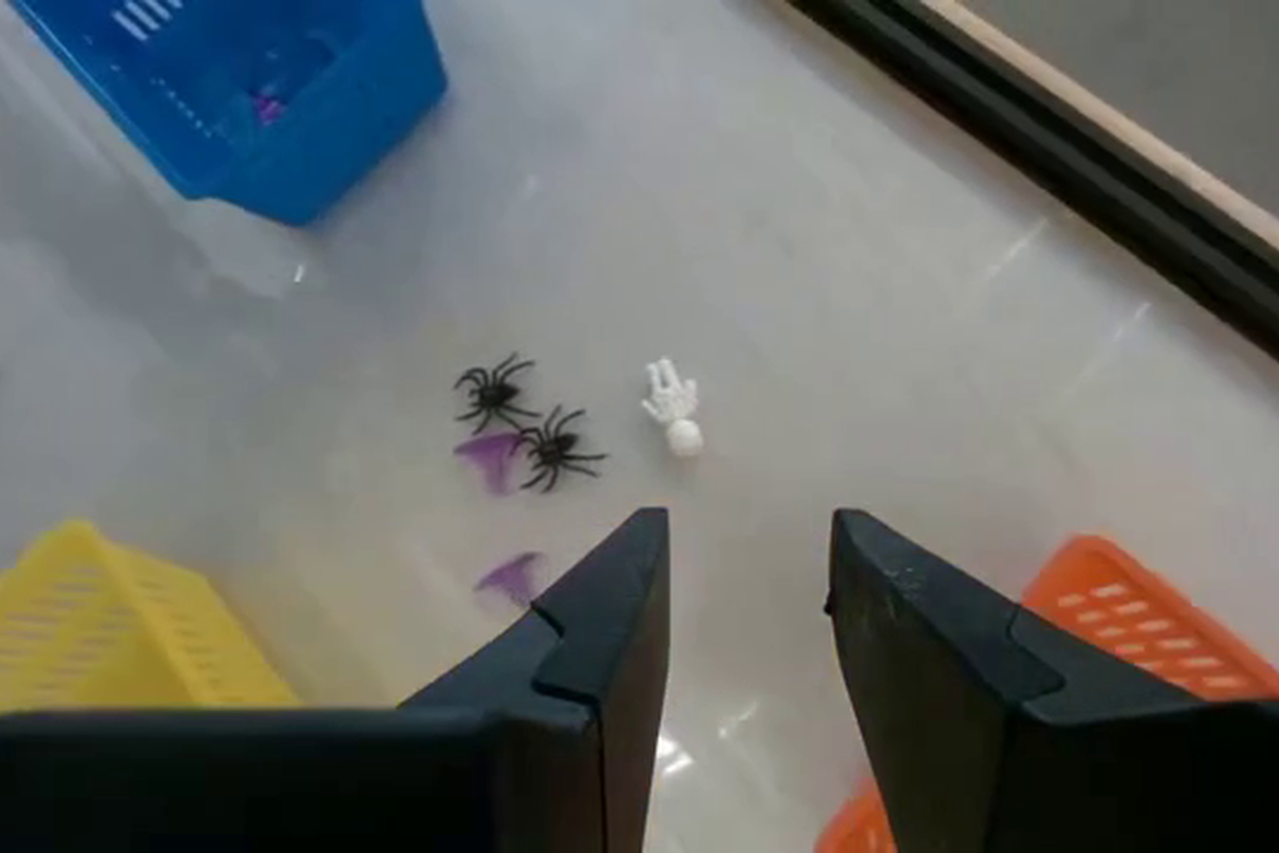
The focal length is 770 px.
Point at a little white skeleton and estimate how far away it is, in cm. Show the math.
Pixel: (669, 406)
Endpoints: (666, 358), (675, 452)
Apparent size = √((675 - 666)² + (452 - 358)²) = 94 px
Actual size ≈ 3.5 cm
Distance = focal length × actual size / apparent size = 770 × 3.5 / 94 = 28.7 cm
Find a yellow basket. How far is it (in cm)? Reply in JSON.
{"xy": [100, 629], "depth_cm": 26.7}
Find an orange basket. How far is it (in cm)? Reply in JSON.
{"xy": [1095, 593], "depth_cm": 21.8}
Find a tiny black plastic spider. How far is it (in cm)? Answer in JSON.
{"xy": [496, 392], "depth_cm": 28.9}
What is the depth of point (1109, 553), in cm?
19.7
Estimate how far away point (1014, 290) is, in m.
0.274
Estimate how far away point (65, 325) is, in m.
0.321
